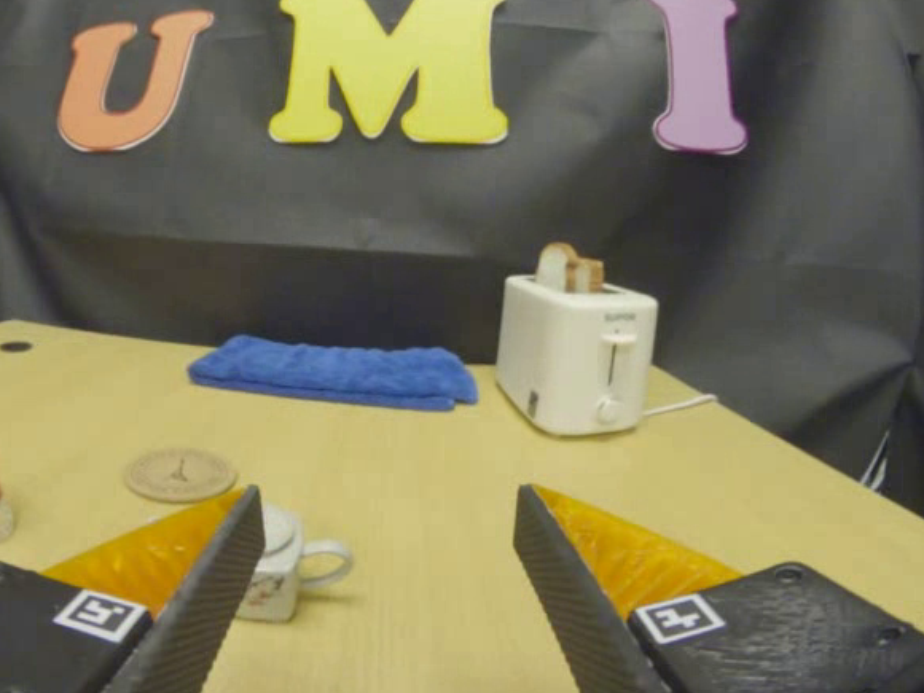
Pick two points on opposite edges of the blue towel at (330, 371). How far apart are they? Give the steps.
True size ≈ 37.6 cm
Edges: (192, 363), (473, 381)
Apparent size = sqrt((473 - 192)^2 + (381 - 363)^2) = 282 px
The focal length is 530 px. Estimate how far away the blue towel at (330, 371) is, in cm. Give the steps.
Depth = focal length * true size / apparent size = 530 * 37.6 / 282 = 70.7 cm
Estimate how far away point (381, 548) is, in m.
0.327
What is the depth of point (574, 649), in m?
0.082
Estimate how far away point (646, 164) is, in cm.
66.4
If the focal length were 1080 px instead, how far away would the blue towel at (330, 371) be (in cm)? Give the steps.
Depth = focal length * true size / apparent size = 1080 * 37.6 / 282 = 144.0 cm
